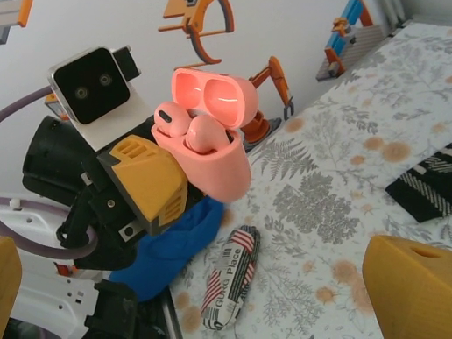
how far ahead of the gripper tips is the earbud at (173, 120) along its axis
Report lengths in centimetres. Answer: 7.6 cm
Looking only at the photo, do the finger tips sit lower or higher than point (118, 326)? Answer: higher
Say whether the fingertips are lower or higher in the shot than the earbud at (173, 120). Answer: lower
